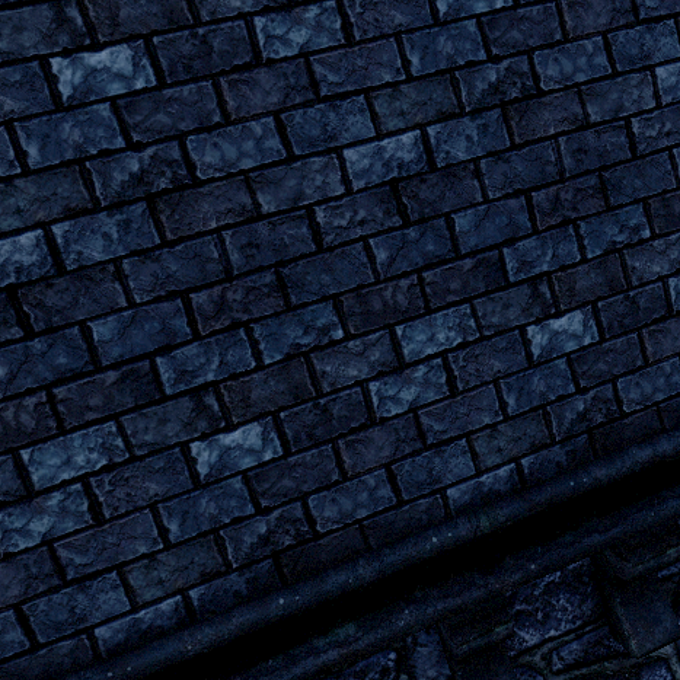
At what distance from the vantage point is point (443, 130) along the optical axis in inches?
77.3

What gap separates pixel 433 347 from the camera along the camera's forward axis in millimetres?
1982

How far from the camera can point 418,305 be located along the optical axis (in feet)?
6.46

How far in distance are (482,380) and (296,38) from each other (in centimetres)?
158

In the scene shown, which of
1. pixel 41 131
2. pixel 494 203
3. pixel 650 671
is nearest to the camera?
pixel 41 131

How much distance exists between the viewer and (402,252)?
6.40ft

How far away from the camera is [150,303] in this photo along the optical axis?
1.82 m

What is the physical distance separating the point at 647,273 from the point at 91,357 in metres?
2.42

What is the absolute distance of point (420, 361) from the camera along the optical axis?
6.48 ft

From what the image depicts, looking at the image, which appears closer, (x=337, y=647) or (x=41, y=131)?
(x=41, y=131)

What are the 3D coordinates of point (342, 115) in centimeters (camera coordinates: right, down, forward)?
(2, -90, 190)

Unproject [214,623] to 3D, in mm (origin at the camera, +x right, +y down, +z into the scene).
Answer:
(-493, 1128, 1839)

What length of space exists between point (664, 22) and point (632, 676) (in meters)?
3.57

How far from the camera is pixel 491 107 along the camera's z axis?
1991mm

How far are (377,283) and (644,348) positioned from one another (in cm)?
131

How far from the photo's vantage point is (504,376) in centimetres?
203

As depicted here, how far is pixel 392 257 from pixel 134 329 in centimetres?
106

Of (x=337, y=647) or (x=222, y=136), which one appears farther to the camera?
(x=337, y=647)

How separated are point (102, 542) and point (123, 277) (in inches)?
40.3

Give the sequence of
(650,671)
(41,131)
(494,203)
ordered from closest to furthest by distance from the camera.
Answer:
(41,131) < (494,203) < (650,671)

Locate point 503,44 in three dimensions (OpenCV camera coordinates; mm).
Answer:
(698, -1256, 1991)

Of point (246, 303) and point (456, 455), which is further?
point (456, 455)

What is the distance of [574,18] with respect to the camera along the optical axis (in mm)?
2034
